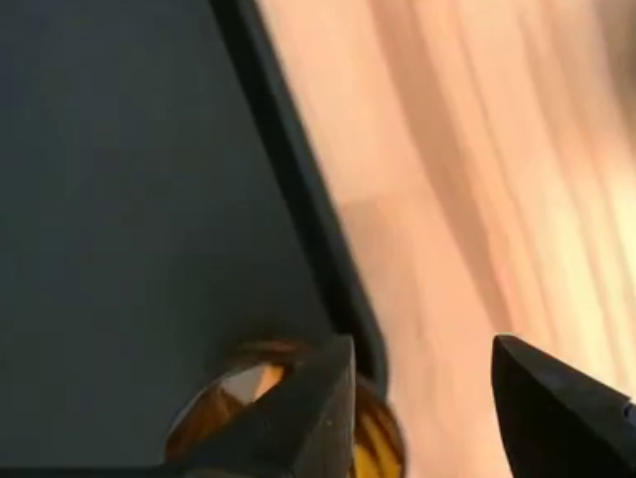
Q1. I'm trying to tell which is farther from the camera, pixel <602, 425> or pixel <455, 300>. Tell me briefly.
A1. Pixel <455, 300>.

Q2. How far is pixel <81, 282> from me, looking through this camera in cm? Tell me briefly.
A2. Its depth is about 29.0 cm.

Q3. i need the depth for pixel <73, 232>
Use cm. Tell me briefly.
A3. Roughly 29.0 cm from the viewpoint.

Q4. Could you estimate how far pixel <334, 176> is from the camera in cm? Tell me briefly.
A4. Pixel <334, 176> sits about 31.0 cm away.

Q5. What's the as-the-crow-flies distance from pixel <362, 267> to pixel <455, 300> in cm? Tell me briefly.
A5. approx 6.2 cm

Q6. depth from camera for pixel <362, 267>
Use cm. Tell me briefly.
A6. Maybe 31.3 cm.

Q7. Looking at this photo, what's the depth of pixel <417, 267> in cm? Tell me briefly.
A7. 31.7 cm, roughly.

